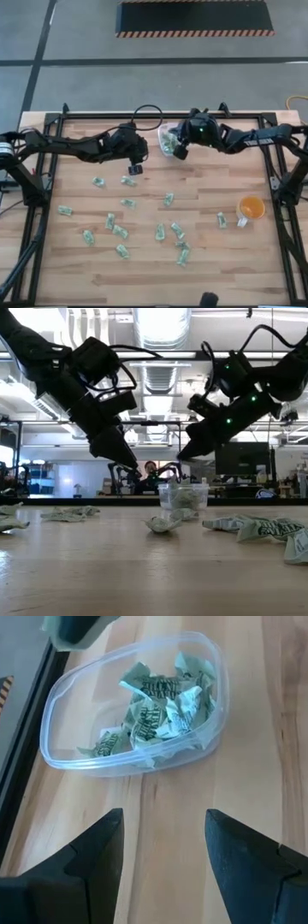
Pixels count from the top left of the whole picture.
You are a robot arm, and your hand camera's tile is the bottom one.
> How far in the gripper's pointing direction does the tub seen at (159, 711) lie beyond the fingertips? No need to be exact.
11 cm
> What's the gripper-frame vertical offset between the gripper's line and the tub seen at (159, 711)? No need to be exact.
3 cm up
